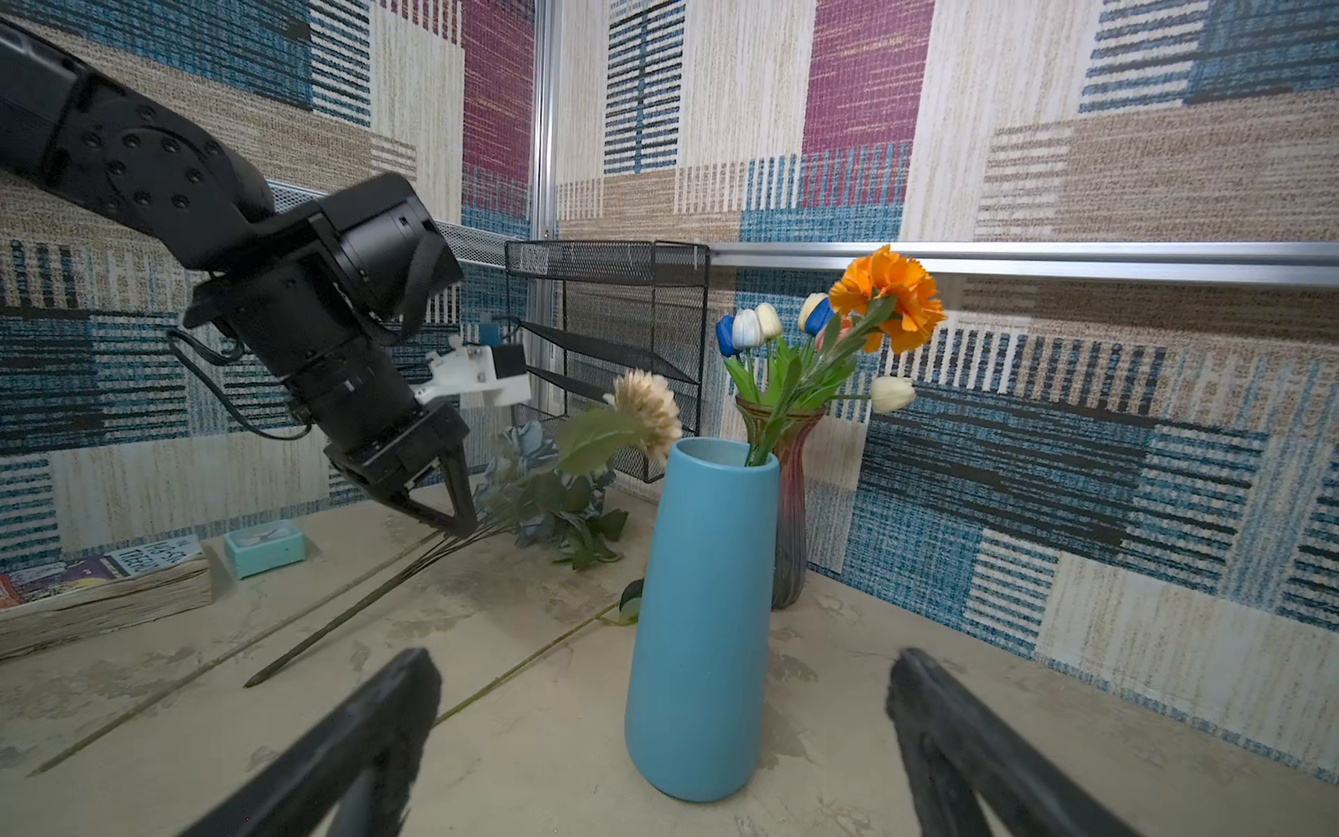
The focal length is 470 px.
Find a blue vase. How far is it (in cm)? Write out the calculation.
Pixel: (699, 658)
Edges: (640, 615), (767, 624)
Apparent size = √((767 - 640)² + (624 - 615)²) = 127 px
Real size ≈ 8.3 cm
Depth = focal length × real size / apparent size = 470 × 8.3 / 127 = 30.7 cm
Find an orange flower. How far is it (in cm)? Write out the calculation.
Pixel: (886, 274)
Edges: (849, 265), (933, 329)
Apparent size = √((933 - 849)² + (329 - 265)²) = 106 px
Real size ≈ 7.1 cm
Depth = focal length × real size / apparent size = 470 × 7.1 / 106 = 31.5 cm
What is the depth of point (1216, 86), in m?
0.396
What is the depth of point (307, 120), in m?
0.624
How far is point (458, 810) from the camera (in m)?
0.296
